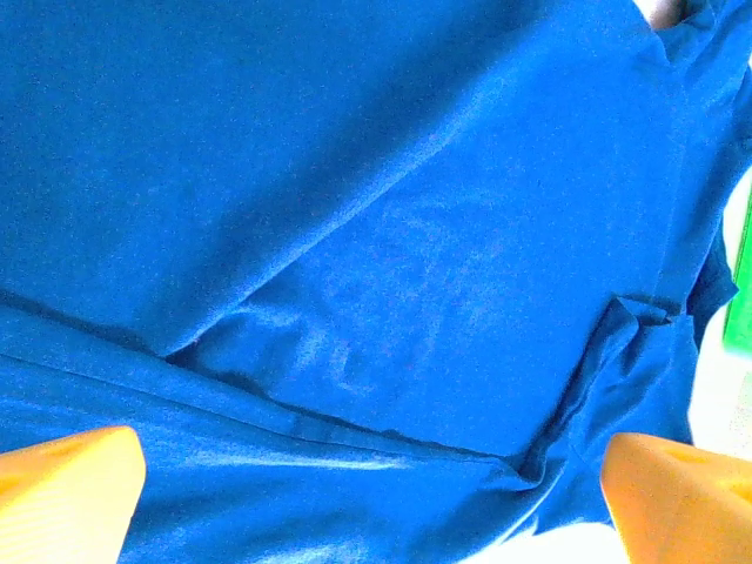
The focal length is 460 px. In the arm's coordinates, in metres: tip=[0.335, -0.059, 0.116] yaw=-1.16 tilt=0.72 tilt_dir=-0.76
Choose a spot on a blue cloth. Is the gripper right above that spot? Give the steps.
Blue cloth: at (377, 257)
Where the gripper would land: (205, 339)
Gap right in the image ≈ 0.080 m
Gap up in the image ≈ 0.023 m
Image right, in the arm's axes = (cos(yaw), sin(yaw)) = (cos(-1.16), sin(-1.16)) = (0.399, -0.917)
Image up, in the arm's axes = (-sin(yaw), cos(yaw)) = (0.917, 0.399)
Move = gap right × image right + gap up × image up = 0.080 × (0.399, -0.917) + 0.023 × (0.917, 0.399) = (0.053, -0.064) m
New position = tip + move = (0.335, -0.059) + (0.053, -0.064) = (0.388, -0.123) m
Distance to move = √(0.053² + (-0.064)²) = 0.083 m
Lined up (within 0.02 m)? 0.083 ≥ 0.02, so no
